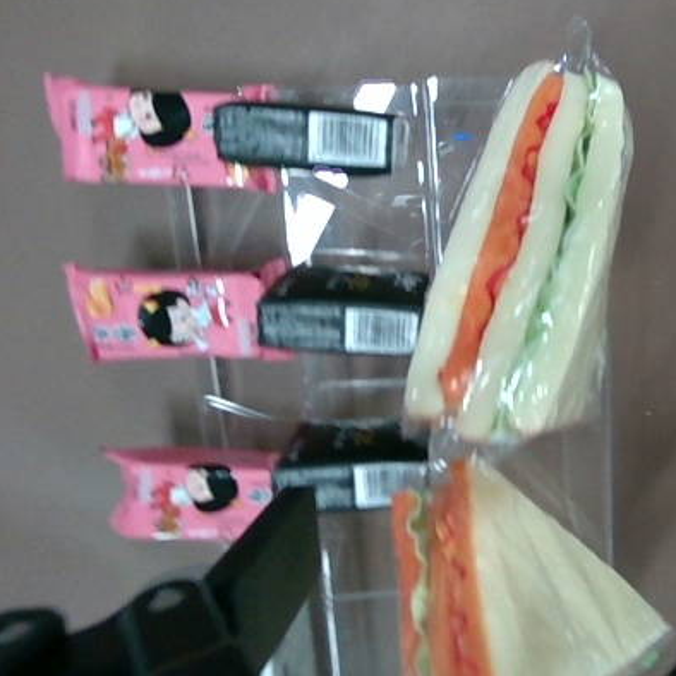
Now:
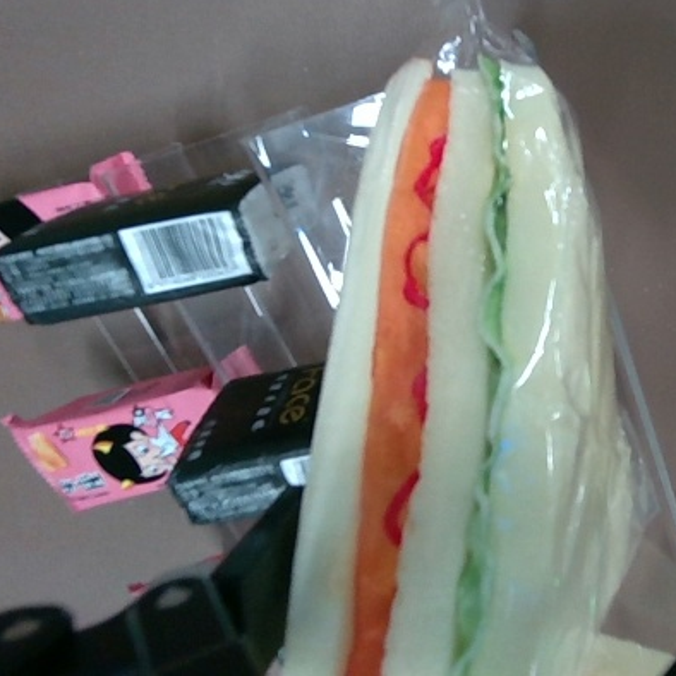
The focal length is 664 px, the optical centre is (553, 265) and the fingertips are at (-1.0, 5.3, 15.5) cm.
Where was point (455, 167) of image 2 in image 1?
[561, 117]
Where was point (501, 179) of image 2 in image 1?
[588, 128]
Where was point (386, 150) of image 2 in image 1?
[521, 101]
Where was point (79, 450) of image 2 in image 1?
[129, 303]
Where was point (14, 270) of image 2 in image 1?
[228, 118]
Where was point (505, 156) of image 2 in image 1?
[592, 118]
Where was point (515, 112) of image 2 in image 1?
[601, 99]
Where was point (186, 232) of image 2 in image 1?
[353, 126]
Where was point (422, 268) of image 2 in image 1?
[534, 161]
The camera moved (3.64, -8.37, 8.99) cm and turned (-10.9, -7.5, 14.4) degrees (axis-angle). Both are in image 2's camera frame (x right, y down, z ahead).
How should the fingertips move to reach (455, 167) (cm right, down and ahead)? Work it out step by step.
In image 1: (561, 117)
Lens distortion: small
Corrected for the turn = (561, 117) rotated by (10.9, 7.5, -14.4) degrees = (595, -32)
Parallax in y = -32 − 167 = -199 px
Pixels from centre = -32 − 265 = -297 px
Depth = (focal length × move down − pixels from centre × move ahead) / parallax = (664 × (-8.37) − (-297) × 8.99) / (-199) = (-5557.68 − (-2670.03)) / (-199) = -2887.65 / (-199) = 14.5 cm
Right of the camera = (x − centre x) × depth / focal length = (455 − 553) × 14.5 / 664 = -2.1 cm
Down from the camera = (y − centre y) × depth / focal length = (167 − 265) × 14.5 / 664 = -2.1 cm
From the fingertips = (right, down, depth) − fingertips = (-2.1, -2.1, 14.5) − (-1.0, 5.3, 15.5) = (-1.1, -7.4, -1.0) cm
Would the fingertips close on that exact spot? no
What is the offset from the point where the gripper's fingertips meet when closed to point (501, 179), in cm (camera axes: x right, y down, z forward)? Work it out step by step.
In image 1: (588, 128)
Lens distortion: small
Corrected for the turn = (588, 128) rotated by (10.9, 7.5, -14.4) degrees = (626, -29)
Parallax in y = -29 − 179 = -208 px
Pixels from centre = -29 − 265 = -294 px
Depth = (focal length × move down − pixels from centre × move ahead) / parallax = (664 × (-8.37) − (-294) × 8.99) / (-208) = (-5557.68 − (-2643.06)) / (-208) = -2914.62 / (-208) = 14.0 cm
Right of the camera = (x − centre x) × depth / focal length = (501 − 553) × 14.0 / 664 = -1.1 cm
Down from the camera = (y − centre y) × depth / focal length = (179 − 265) × 14.0 / 664 = -1.8 cm
From the fingertips = (right, down, depth) − fingertips = (-1.1, -1.8, 14.0) − (-1.0, 5.3, 15.5) = (-0.1, -7.1, -1.5) cm
Would the fingertips close on that exact spot? no
